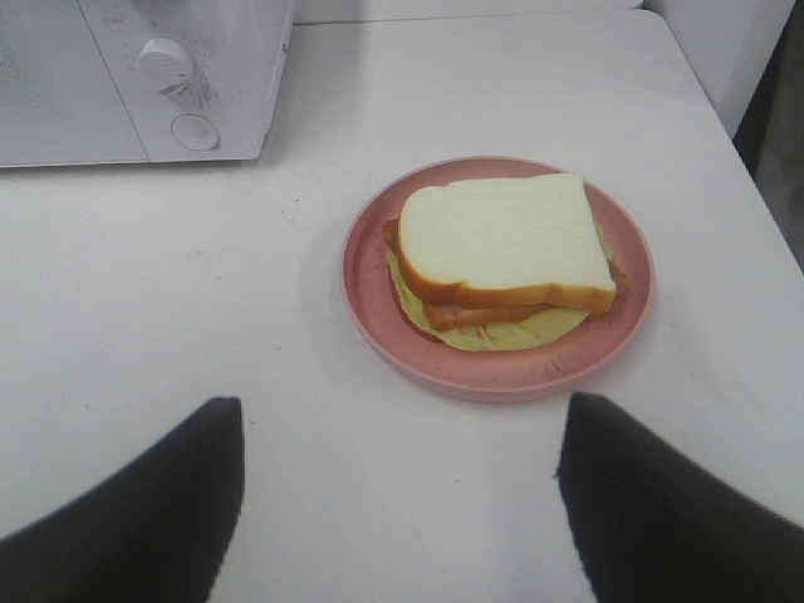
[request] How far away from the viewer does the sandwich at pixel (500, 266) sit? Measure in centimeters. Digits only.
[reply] 39.1
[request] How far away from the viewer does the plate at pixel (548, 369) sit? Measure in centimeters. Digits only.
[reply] 39.2
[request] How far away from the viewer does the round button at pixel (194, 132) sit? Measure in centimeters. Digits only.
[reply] 50.2
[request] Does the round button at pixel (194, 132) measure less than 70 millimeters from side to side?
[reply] Yes.
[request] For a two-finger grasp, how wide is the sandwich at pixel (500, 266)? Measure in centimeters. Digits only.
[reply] 13.7
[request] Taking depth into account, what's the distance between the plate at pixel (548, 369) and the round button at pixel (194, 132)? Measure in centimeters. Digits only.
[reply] 32.8
